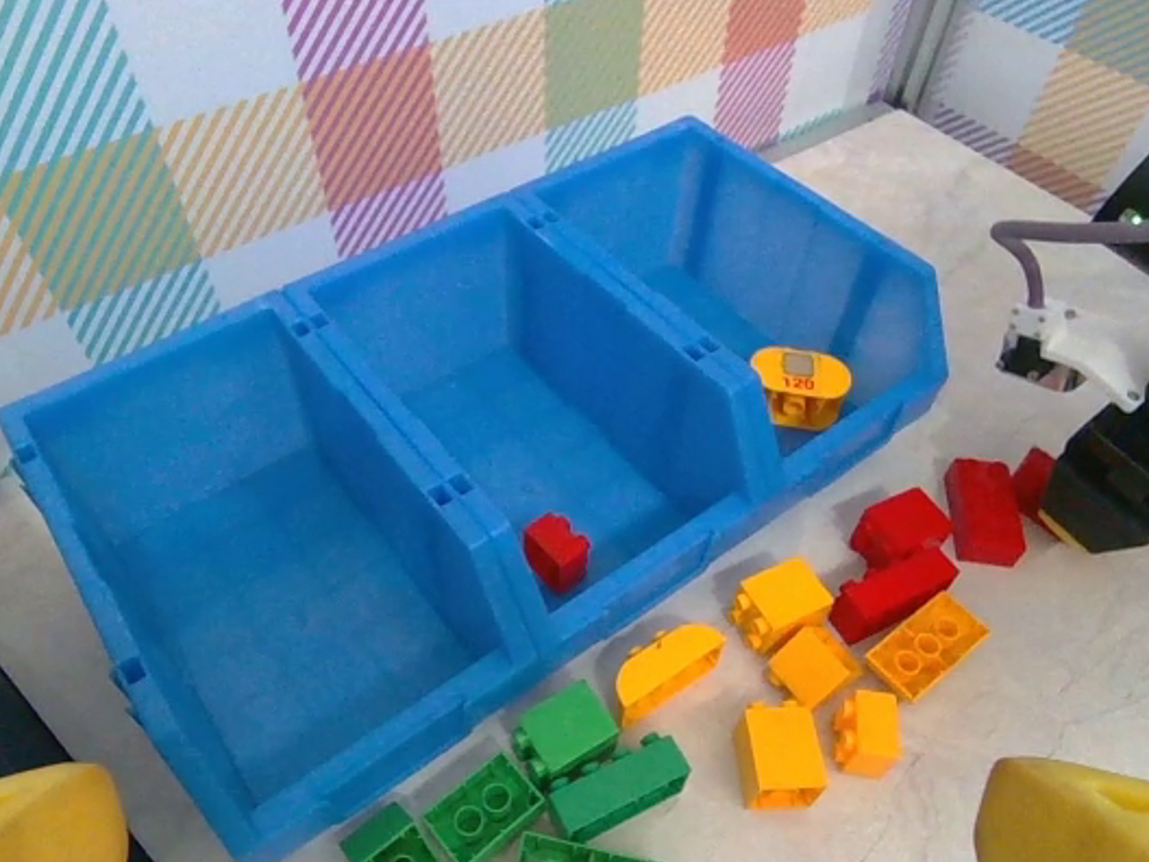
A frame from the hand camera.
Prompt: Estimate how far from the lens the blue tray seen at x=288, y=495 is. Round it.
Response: Estimated at 0.51m.

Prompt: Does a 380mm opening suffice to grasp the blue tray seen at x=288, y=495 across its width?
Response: Yes.

